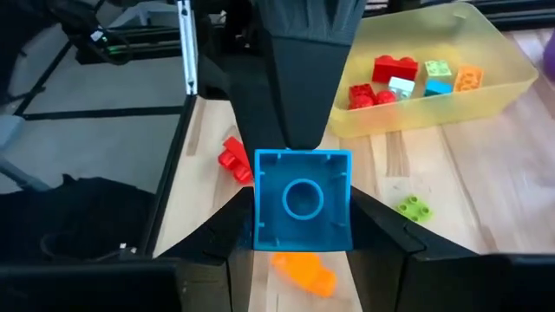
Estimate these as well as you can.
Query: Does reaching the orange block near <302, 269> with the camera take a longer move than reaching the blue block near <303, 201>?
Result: yes
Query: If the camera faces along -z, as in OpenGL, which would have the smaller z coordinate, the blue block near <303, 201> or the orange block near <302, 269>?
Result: the orange block
